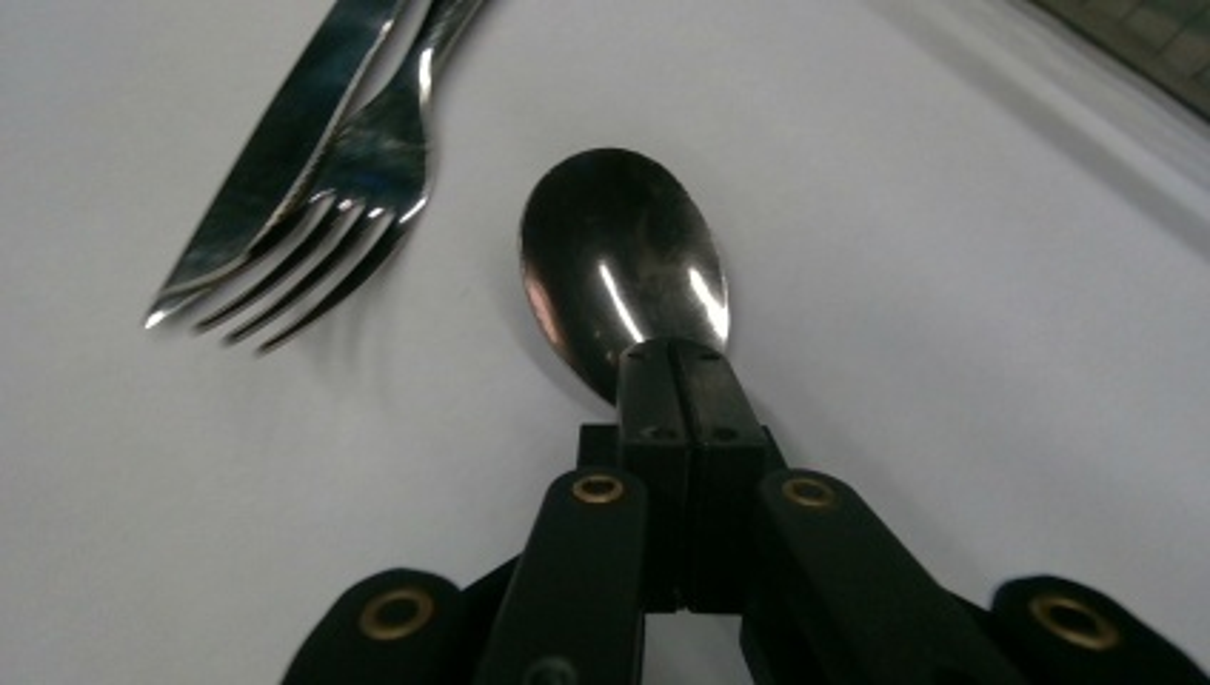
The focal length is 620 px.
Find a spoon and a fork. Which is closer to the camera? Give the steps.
Spoon: pixel (623, 278), depth ≈ 9.7 cm
Fork: pixel (372, 184), depth ≈ 12.2 cm
Depths: 9.7 < 12.2
Closer: spoon
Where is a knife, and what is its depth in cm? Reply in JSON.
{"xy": [263, 189], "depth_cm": 11.9}
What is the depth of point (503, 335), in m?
0.115
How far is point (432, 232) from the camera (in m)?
0.122
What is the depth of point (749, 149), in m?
0.133
